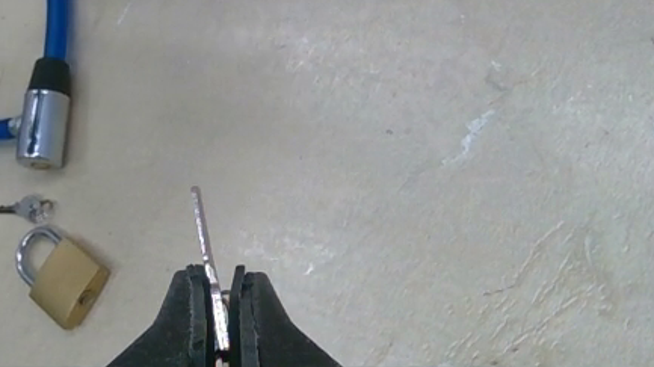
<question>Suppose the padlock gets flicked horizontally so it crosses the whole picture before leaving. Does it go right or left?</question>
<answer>right</answer>
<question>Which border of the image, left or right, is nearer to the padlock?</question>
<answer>left</answer>
